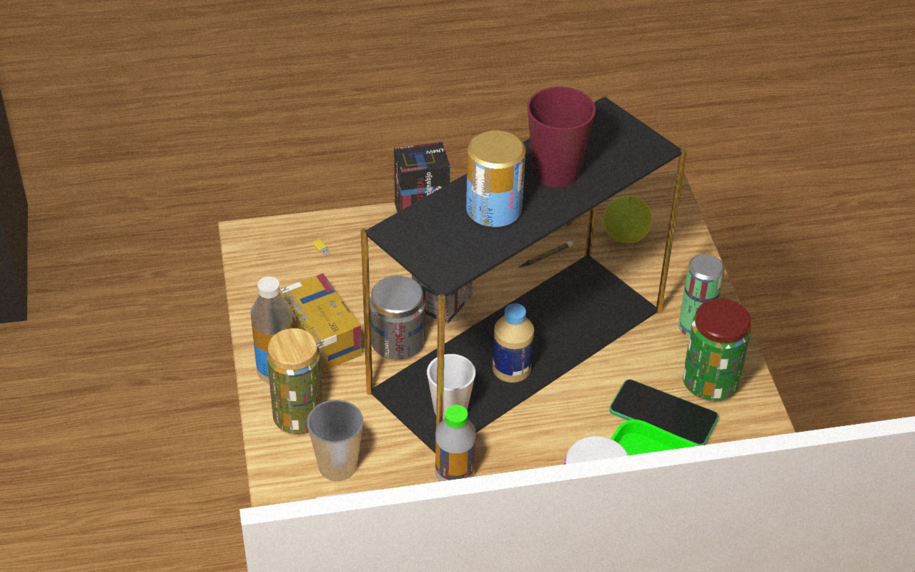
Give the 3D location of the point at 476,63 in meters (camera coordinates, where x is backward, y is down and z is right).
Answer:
(-4.328, -0.606, 0.052)

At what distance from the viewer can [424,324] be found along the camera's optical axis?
7.672 feet

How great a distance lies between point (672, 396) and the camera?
7.534 ft

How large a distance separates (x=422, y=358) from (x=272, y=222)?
15.16 inches

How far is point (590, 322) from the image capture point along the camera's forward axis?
2.401m

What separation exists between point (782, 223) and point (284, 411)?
2013 millimetres

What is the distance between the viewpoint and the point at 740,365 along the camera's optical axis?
7.408ft

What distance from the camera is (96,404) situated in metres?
3.456

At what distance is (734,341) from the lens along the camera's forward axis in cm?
221.3

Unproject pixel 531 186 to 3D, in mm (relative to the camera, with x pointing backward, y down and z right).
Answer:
(-2140, -135, 100)

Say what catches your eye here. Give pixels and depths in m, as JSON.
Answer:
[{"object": "phone", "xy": [664, 412], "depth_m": 2.275}, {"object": "box", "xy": [324, 319], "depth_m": 2.313}]

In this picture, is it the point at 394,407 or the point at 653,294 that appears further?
the point at 653,294

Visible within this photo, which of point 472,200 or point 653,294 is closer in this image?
point 472,200

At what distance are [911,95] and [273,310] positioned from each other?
2.585 m

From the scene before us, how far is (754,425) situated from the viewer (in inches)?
89.44

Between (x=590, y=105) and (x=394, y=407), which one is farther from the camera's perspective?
(x=394, y=407)

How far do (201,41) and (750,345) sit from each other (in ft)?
7.956

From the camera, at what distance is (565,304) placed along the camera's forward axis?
242.7 centimetres
